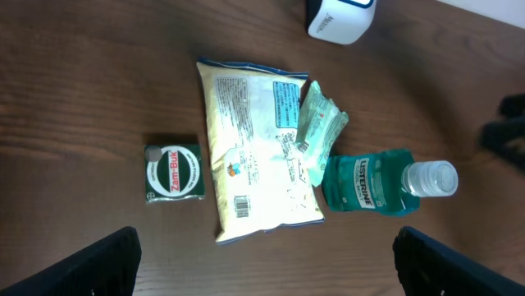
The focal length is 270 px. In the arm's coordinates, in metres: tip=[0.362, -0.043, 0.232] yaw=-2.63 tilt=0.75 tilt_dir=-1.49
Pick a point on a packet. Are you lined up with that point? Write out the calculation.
Packet: pixel (323, 120)
Where the gripper would land if lowered vertically: (190, 215)
Offset right in the image: about 0.162 m
Offset up in the image: about 0.126 m
Image right, in the arm's axes = (cos(yaw), sin(yaw)) = (cos(-2.63), sin(-2.63)) = (-0.872, -0.490)
Image up, in the arm's axes = (-sin(yaw), cos(yaw)) = (0.490, -0.872)
Move = offset right * image right + offset up * image up = 0.162 * (-0.872, -0.490) + 0.126 * (0.490, -0.872) = (-0.080, -0.189) m
Goal = tip + move = (0.362, -0.043) + (-0.080, -0.189) = (0.282, -0.232) m
Distance to move = sqrt((-0.080)^2 + (-0.189)^2) = 0.205 m
Lined up (within 0.02 m)? 0.205 >= 0.02, so no
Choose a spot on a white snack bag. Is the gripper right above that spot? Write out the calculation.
White snack bag: pixel (261, 179)
Where the gripper would land if lowered vertically: (190, 215)
Offset right in the image: about 0.072 m
Offset up in the image: about 0.042 m
Image right, in the arm's axes = (cos(yaw), sin(yaw)) = (cos(-2.63), sin(-2.63)) = (-0.872, -0.490)
Image up, in the arm's axes = (-sin(yaw), cos(yaw)) = (0.490, -0.872)
Move = offset right * image right + offset up * image up = 0.072 * (-0.872, -0.490) + 0.042 * (0.490, -0.872) = (-0.042, -0.072) m
Goal = tip + move = (0.362, -0.043) + (-0.042, -0.072) = (0.320, -0.115) m
Distance to move = sqrt((-0.042)^2 + (-0.072)^2) = 0.083 m
Lined up (within 0.02 m)? 0.083 >= 0.02, so no
